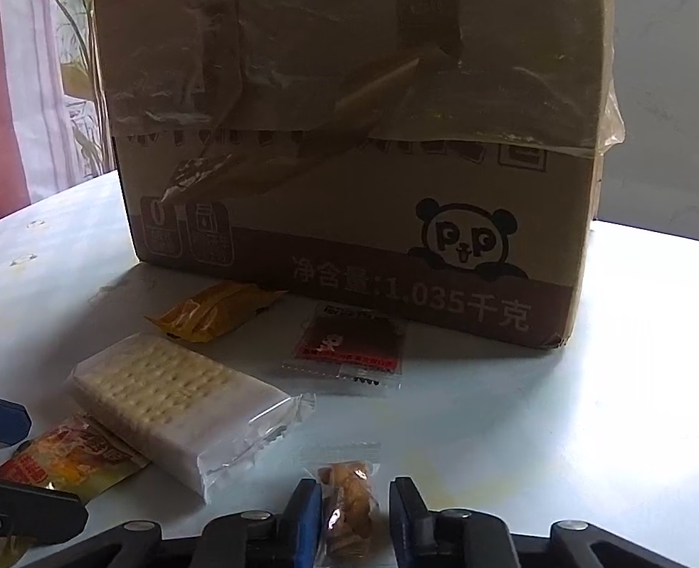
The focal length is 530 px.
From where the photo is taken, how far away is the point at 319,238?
279 millimetres

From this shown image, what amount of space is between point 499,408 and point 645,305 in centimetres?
14.2

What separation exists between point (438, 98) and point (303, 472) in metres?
0.157

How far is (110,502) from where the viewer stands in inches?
6.75

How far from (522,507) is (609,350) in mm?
116

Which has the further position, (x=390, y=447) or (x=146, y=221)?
(x=146, y=221)

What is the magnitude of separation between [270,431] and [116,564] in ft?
0.398

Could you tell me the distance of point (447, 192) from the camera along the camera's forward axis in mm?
234

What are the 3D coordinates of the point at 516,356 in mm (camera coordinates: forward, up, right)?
(243, -33, 79)

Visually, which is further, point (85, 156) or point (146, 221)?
point (85, 156)

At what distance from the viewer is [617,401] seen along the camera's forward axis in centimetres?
20.9

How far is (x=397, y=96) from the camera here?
0.708 feet

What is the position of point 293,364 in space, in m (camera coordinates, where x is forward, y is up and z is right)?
(0.245, -0.037, -0.026)

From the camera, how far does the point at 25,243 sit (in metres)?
0.447

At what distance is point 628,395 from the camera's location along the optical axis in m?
0.212

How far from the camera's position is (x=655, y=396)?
210 mm

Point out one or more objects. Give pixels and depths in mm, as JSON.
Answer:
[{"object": "brown snack", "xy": [349, 511], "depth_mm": 135}, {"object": "tall taped cardboard box", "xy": [356, 127], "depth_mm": 229}]

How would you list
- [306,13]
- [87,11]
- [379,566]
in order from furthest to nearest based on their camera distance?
1. [87,11]
2. [306,13]
3. [379,566]
